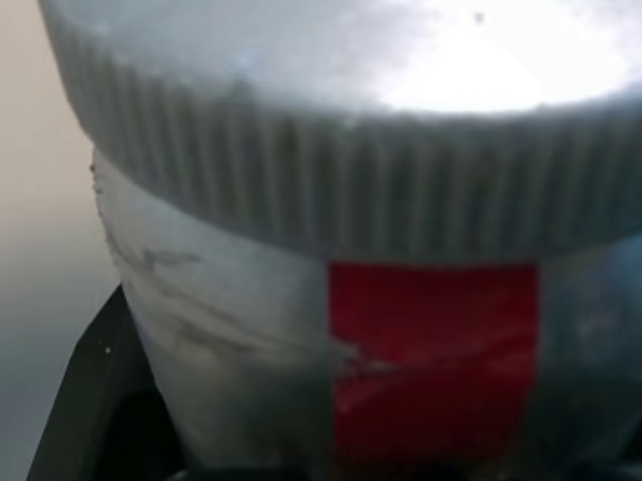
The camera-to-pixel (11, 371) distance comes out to 0.24 meters.
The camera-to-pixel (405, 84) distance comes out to 0.05 meters.
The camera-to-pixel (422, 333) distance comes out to 0.06 meters.
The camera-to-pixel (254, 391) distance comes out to 0.07 meters.
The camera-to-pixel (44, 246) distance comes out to 0.28 meters.
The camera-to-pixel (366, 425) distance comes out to 0.06 meters.
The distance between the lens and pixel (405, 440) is 0.06 meters.
